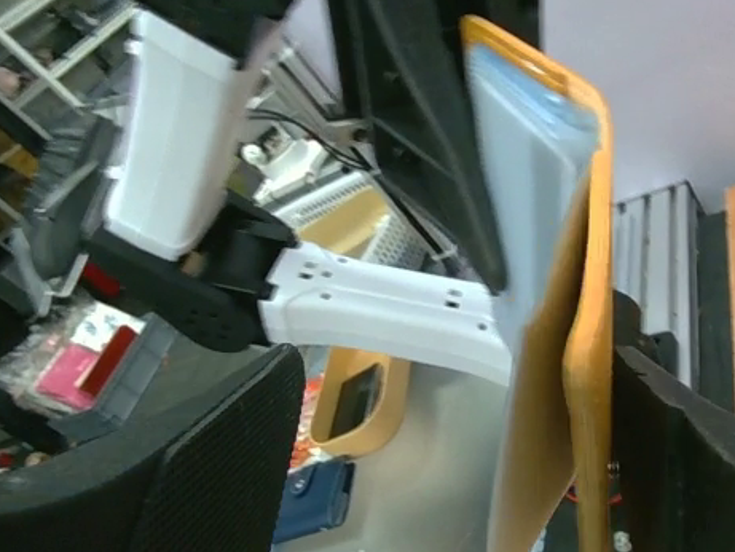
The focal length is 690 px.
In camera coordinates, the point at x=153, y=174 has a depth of 428 mm.
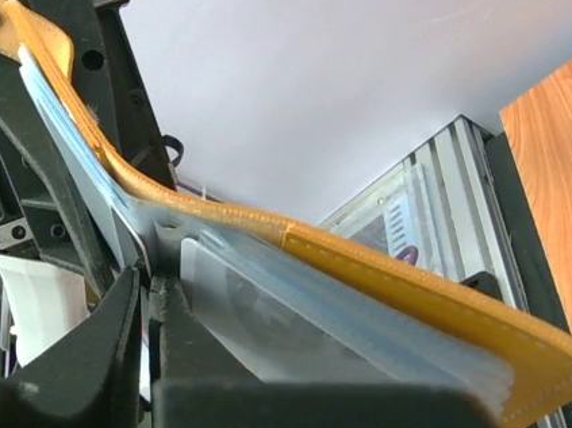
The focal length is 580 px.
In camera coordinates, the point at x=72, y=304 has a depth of 425 mm.
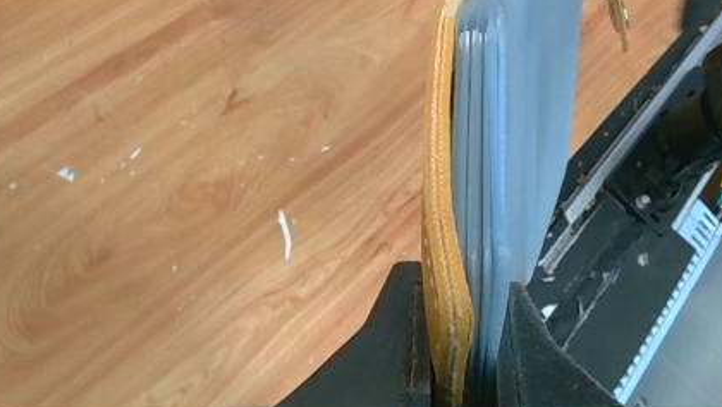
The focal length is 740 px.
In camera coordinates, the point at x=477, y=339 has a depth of 105 mm.
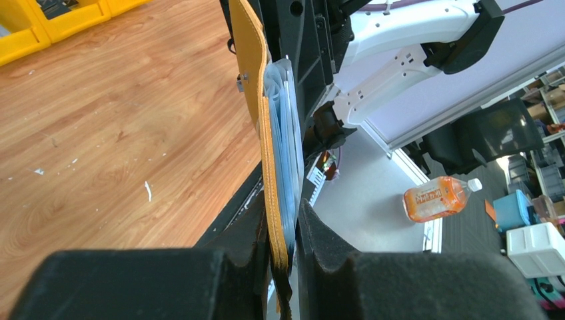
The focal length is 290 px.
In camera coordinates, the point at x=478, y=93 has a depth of 751 mm.
